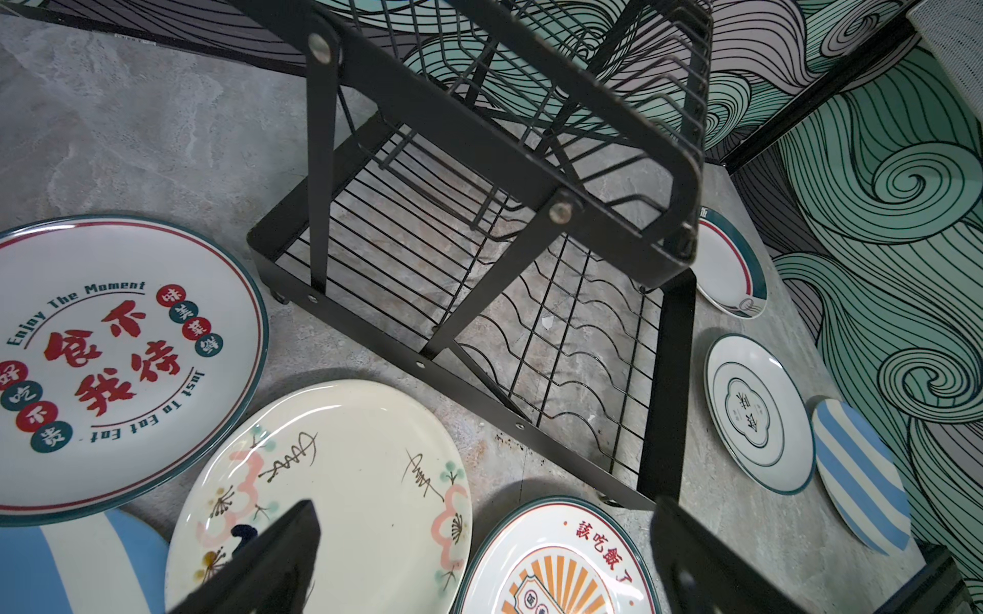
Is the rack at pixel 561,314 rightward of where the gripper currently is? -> yes
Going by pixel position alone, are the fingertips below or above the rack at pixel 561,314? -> below
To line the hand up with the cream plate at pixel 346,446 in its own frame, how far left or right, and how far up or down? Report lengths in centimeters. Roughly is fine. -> left by 11 centimeters and down by 13 centimeters
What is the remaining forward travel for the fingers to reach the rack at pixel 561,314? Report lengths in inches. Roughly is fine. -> 12 inches
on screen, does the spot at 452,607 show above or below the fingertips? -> below
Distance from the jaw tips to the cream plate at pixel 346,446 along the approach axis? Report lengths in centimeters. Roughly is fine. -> 15 centimeters
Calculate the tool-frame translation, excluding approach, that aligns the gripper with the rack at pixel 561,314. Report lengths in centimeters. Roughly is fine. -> right by 10 centimeters and down by 10 centimeters
